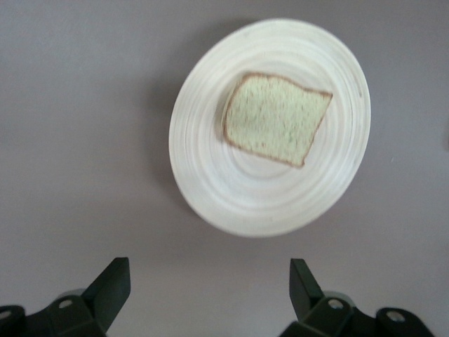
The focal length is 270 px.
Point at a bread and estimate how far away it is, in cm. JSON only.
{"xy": [273, 115], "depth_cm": 37.2}
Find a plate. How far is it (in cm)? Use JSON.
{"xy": [251, 196], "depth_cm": 42.9}
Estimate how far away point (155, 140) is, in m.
0.37
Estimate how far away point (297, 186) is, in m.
0.44
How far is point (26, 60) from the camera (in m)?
0.30
